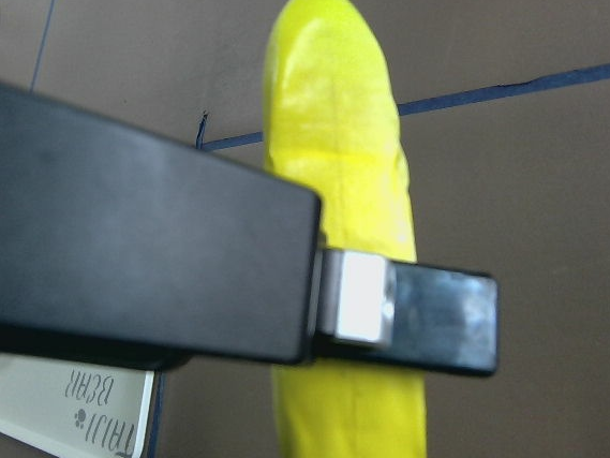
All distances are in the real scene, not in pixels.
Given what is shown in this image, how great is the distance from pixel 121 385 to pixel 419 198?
0.337 meters

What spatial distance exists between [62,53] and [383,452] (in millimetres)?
789

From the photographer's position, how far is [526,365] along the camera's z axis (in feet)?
0.947

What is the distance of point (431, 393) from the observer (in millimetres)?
315

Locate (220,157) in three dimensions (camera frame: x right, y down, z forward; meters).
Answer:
(-0.011, -0.009, 0.065)

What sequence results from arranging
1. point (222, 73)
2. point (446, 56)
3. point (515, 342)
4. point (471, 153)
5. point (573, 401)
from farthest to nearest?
point (222, 73), point (446, 56), point (471, 153), point (515, 342), point (573, 401)

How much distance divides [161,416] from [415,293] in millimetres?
416

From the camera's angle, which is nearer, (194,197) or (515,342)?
(194,197)

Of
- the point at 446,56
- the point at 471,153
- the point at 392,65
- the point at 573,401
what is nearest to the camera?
the point at 573,401

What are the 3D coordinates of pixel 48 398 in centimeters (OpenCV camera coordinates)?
(-28.3, 18.7, 53.9)

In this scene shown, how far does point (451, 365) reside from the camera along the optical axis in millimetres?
84

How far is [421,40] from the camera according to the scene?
0.380m

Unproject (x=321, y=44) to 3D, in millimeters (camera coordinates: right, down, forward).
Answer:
(3, -38, 104)

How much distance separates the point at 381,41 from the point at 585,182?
19.3 centimetres

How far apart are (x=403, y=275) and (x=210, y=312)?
0.038 m

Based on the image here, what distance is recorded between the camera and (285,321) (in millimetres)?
66

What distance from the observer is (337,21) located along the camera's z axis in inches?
4.20

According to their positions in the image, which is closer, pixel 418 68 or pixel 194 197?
pixel 194 197

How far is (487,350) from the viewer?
8.5 centimetres

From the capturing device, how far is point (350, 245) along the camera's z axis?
0.311 feet

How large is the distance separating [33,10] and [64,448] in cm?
70.6

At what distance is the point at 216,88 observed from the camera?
0.505 m

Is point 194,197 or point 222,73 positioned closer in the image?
point 194,197
